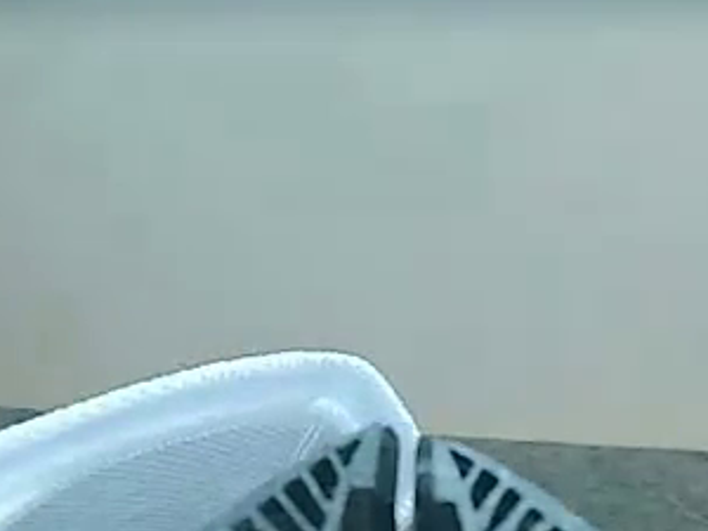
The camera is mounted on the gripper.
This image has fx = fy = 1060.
Query: I need to know which is nearer the camera, the point at [166, 508] or the point at [414, 237].
Result: Between the point at [414, 237] and the point at [166, 508], the nearer to the camera turns out to be the point at [166, 508].
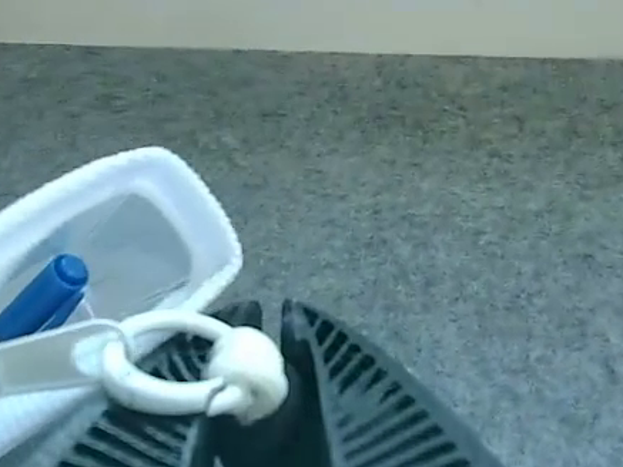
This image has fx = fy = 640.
Query: I need to know which is nearer the camera, the point at [501, 415] or the point at [361, 234].
Result: Between the point at [361, 234] and the point at [501, 415], the nearer to the camera turns out to be the point at [501, 415].
